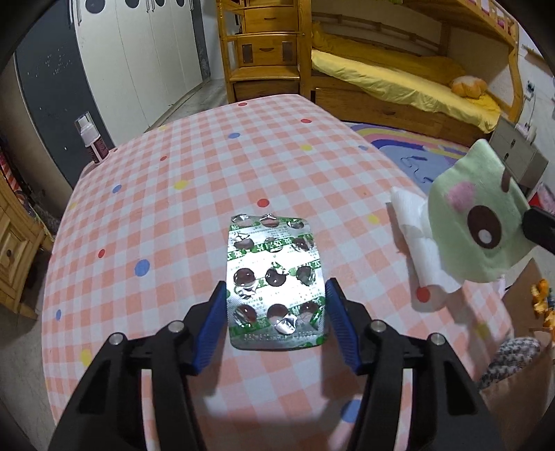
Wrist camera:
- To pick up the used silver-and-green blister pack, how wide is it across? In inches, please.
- around 2.2 inches
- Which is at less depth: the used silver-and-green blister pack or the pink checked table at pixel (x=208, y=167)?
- the used silver-and-green blister pack
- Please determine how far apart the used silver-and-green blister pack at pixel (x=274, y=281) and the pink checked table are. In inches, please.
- around 5.9 inches
